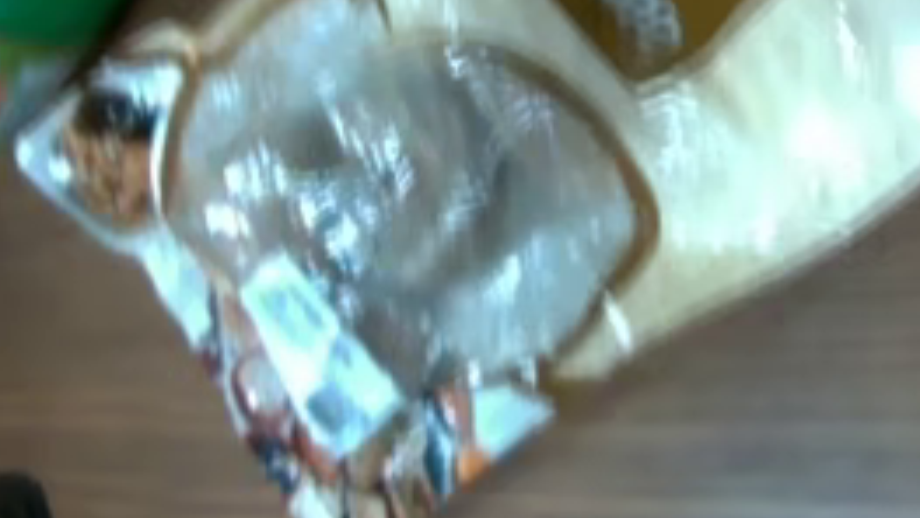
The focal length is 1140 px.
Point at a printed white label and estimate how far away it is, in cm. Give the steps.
Pixel: (348, 397)
Edges: (249, 281), (370, 432)
Size in pixels = √((370 − 249)² + (432 − 281)²) = 193 px
Real size ≈ 4.8 cm
Depth = focal length × real size / size in pixels = 1140 × 4.8 / 193 = 28.4 cm
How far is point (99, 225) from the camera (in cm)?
29.8
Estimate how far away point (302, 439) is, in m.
0.301
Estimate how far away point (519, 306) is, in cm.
25.5
